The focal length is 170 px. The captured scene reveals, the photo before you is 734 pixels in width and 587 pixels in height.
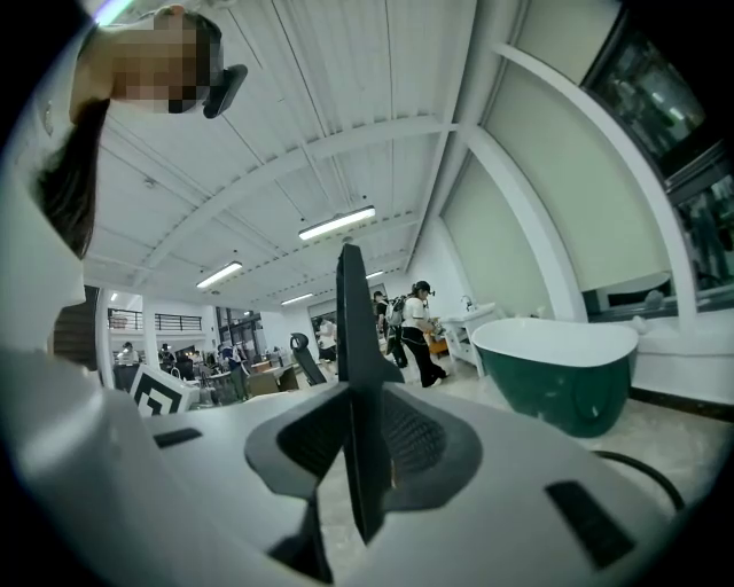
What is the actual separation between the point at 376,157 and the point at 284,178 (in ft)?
3.697

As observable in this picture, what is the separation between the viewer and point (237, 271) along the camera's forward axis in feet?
10.318

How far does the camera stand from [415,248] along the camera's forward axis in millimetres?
4299

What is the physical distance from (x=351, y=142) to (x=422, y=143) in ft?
3.259

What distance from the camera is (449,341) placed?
100.50 inches

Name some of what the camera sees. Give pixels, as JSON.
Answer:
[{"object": "flat black nozzle", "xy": [350, 333]}]

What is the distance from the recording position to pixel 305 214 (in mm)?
2406

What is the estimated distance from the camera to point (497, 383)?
1.054 meters

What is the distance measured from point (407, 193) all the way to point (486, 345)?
2518mm

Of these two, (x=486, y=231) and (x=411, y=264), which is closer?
(x=486, y=231)

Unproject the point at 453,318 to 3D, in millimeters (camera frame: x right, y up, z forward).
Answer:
(1138, -297, 2164)

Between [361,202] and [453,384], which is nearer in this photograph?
[453,384]

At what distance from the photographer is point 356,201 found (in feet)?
8.108

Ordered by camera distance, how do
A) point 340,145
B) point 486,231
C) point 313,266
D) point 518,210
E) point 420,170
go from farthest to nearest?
point 313,266
point 420,170
point 486,231
point 340,145
point 518,210

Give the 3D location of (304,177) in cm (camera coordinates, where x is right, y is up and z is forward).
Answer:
(-76.2, 142.3, 176.9)

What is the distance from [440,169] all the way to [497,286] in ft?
5.821

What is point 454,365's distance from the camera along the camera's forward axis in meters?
2.423

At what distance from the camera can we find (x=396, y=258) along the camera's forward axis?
4.469 meters
